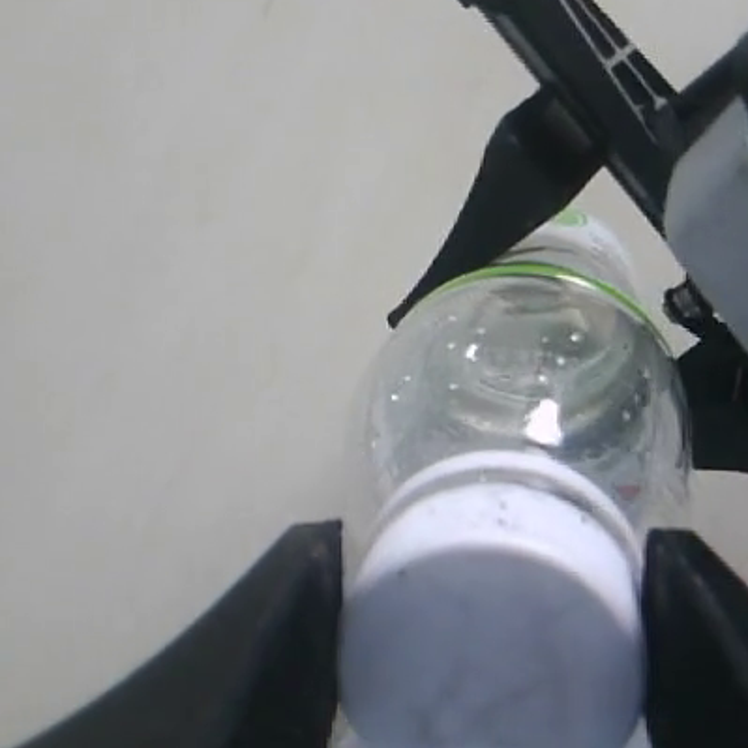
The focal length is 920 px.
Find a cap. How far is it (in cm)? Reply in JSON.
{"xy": [538, 677], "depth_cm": 8.1}
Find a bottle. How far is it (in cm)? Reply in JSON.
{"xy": [501, 559], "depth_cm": 10.0}
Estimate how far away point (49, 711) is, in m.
0.335
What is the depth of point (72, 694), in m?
0.335
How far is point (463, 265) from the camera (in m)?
0.235
